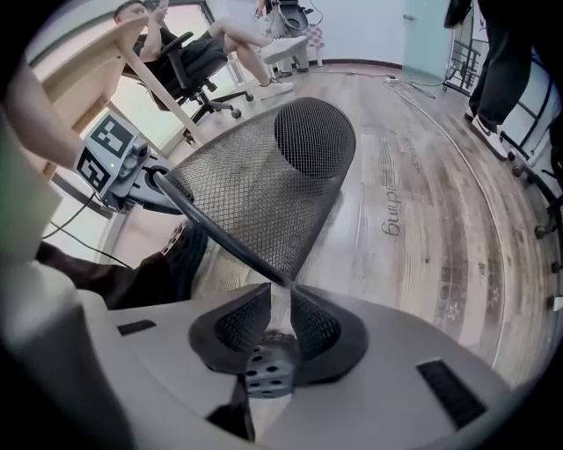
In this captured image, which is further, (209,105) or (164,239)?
(209,105)

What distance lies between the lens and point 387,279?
0.197 metres

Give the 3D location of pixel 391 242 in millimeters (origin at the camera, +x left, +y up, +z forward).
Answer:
(-220, -42, 222)

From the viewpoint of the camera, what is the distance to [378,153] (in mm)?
322

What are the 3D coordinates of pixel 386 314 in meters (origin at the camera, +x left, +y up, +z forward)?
(-0.058, -0.052, 0.054)

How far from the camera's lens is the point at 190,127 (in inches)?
19.32

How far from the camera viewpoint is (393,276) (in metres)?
0.195

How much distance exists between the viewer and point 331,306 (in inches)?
2.81

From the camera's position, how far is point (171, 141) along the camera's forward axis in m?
0.857

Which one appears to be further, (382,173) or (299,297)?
(382,173)

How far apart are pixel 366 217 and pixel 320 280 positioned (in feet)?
0.536

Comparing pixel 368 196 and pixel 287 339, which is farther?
pixel 368 196

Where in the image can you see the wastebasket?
[265, 189]

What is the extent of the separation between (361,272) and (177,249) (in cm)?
39.5

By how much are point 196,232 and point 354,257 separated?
0.364 meters

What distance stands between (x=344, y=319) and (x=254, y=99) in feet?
4.549

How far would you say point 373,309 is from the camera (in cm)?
6.1

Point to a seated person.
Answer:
(189, 48)

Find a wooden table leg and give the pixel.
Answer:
(159, 86)

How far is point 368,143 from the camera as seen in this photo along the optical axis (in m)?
0.348
